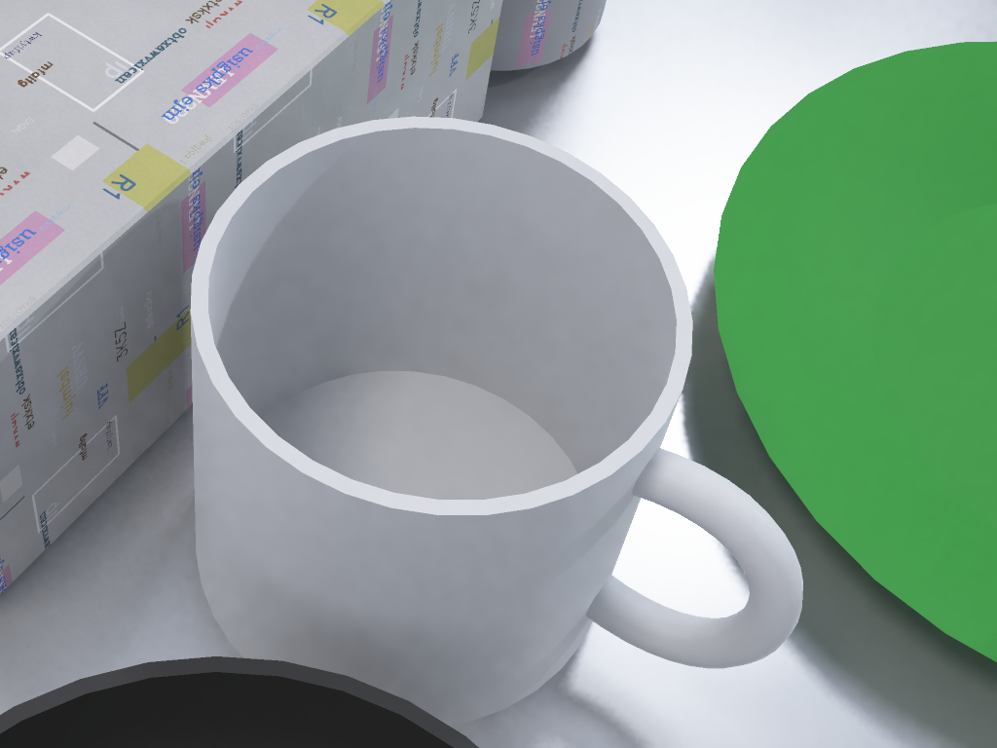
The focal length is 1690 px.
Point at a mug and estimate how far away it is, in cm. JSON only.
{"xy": [449, 384], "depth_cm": 39.2}
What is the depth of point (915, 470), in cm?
39.3
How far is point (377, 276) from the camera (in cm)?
36.2
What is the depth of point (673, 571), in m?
0.375
